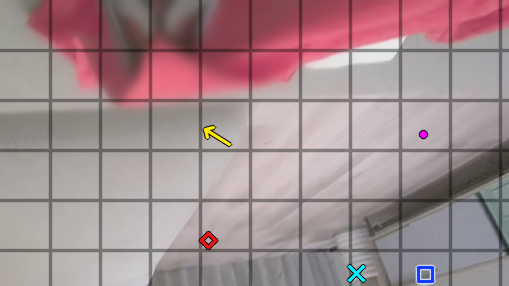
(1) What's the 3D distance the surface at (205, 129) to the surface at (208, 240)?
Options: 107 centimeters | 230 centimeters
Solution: 230 centimeters
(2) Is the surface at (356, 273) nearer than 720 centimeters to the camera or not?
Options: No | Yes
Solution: Yes
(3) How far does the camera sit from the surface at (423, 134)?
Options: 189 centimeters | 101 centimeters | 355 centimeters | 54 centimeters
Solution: 189 centimeters
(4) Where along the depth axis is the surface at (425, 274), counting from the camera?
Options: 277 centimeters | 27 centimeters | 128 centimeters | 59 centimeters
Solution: 277 centimeters
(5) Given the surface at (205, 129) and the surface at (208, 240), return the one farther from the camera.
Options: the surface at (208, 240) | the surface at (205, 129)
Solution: the surface at (208, 240)
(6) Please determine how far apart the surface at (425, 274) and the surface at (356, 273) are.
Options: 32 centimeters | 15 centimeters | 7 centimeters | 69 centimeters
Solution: 69 centimeters
